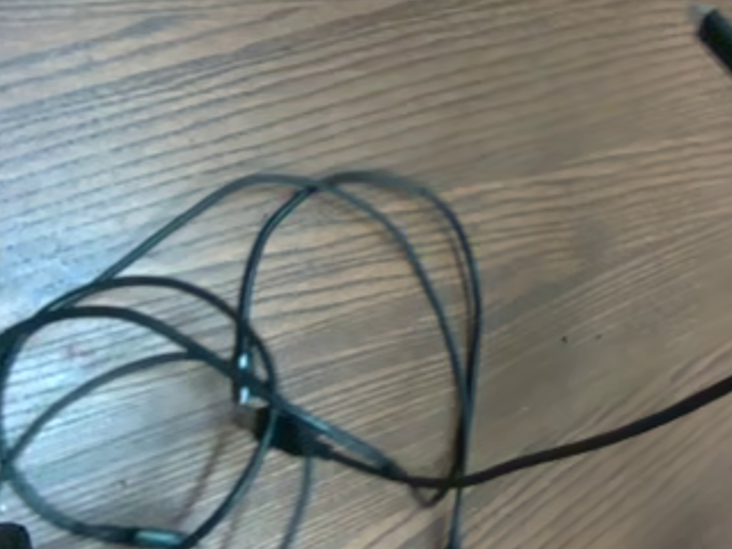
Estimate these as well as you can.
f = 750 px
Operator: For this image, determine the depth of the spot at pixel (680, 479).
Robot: 51 centimetres.
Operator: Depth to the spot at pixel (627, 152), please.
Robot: 54 centimetres.
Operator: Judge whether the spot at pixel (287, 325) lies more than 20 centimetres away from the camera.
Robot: Yes.
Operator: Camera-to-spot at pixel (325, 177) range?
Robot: 41 centimetres.
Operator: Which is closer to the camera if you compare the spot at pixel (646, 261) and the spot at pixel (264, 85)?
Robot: The spot at pixel (264, 85).
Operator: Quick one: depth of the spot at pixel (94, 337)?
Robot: 34 centimetres.
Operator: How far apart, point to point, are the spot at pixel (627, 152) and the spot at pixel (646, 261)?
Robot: 8 centimetres.
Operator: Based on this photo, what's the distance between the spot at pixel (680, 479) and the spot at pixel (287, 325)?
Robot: 31 centimetres.
